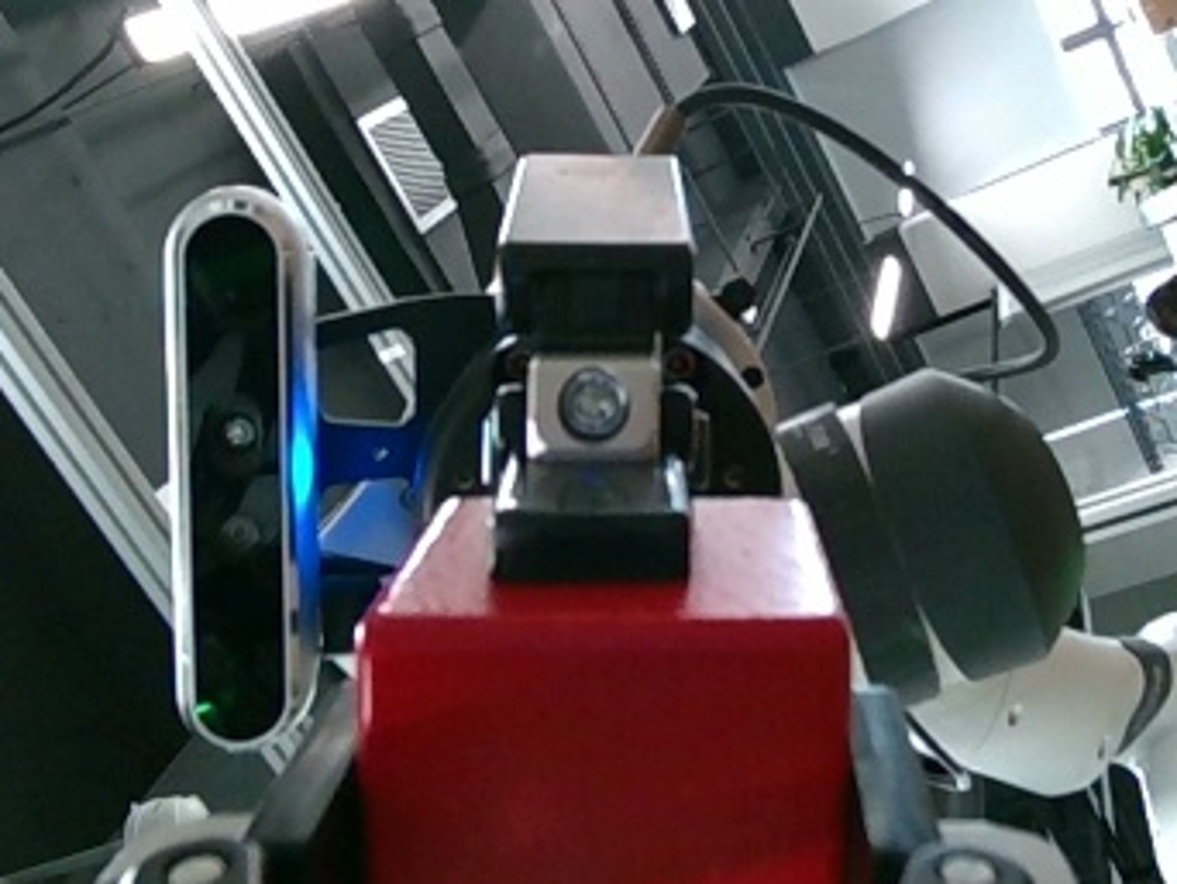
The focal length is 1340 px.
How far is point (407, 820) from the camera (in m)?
0.136
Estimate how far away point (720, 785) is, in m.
0.137
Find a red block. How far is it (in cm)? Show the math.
Position in the image: (603, 765)
Opposite edges: (363, 791), (848, 791)
Size in pixels = 848 - 363 = 485 px
True size ≈ 5.0 cm
Depth = focal length · true size / size in pixels = 1340 · 5.0 / 485 = 13.8 cm
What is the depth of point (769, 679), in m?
0.136
